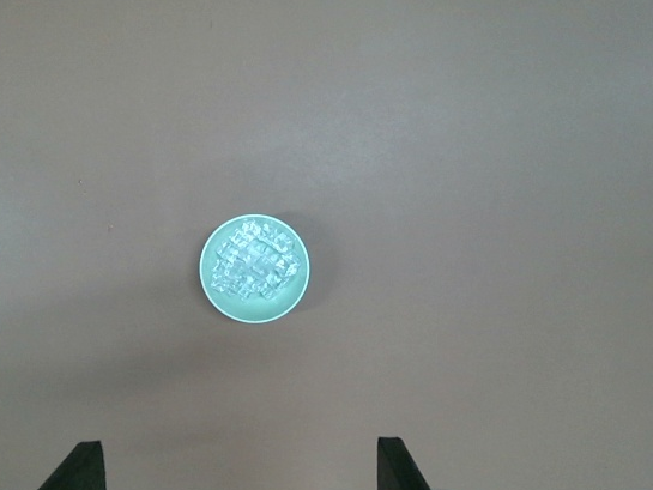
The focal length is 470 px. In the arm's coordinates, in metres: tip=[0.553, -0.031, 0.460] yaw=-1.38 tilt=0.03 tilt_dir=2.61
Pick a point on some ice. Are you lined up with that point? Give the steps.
Ice: pixel (253, 265)
Where the gripper would land: (267, 277)
Offset right in the image ≈ -0.018 m
Offset up in the image ≈ 0.016 m
Image right, in the arm's axes = (cos(yaw), sin(yaw)) = (cos(-1.38), sin(-1.38)) = (0.190, -0.982)
Image up, in the arm's axes = (-sin(yaw), cos(yaw)) = (0.982, 0.190)
Move = offset right × image right + offset up × image up = -0.018 × (0.190, -0.982) + 0.016 × (0.982, 0.190) = (0.012, 0.021) m
Goal = tip + move = (0.553, -0.031) + (0.012, 0.021) = (0.565, -0.010) m
Length of the move = √(0.012² + 0.021²) = 0.024 m
Lined up (within 0.02 m)? 0.024 ≥ 0.02, so no
